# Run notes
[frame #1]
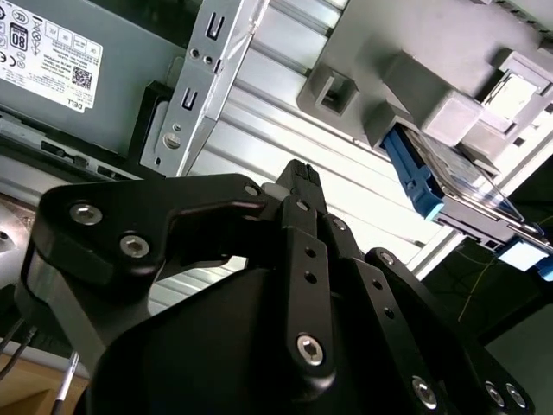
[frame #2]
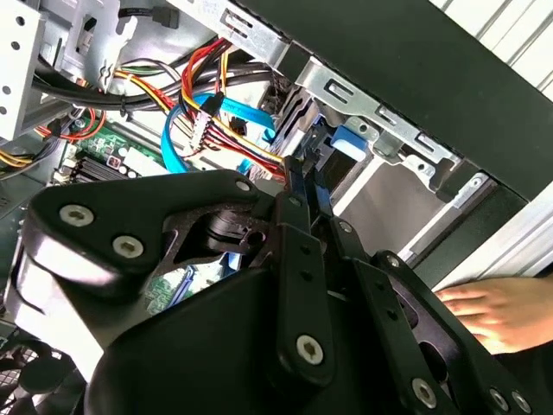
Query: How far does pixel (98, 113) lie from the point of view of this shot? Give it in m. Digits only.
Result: 0.290
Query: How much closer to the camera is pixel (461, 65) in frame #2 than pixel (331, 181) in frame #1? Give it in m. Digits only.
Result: 0.270
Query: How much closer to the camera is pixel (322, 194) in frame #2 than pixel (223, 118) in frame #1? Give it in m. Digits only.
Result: 0.218
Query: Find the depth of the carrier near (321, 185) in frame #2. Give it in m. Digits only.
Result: 0.150
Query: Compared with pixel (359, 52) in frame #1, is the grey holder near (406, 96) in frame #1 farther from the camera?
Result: nope
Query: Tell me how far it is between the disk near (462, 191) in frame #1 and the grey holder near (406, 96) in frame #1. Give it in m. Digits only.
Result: 0.082
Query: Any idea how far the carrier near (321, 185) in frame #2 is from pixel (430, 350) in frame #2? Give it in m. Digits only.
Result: 0.076
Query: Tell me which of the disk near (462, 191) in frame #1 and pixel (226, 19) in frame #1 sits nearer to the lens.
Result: pixel (226, 19) in frame #1
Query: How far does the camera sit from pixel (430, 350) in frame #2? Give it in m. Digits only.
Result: 0.103
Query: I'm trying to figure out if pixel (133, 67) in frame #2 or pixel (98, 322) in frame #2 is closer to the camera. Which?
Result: pixel (98, 322) in frame #2
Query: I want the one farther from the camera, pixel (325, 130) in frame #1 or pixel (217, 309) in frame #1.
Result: pixel (325, 130) in frame #1
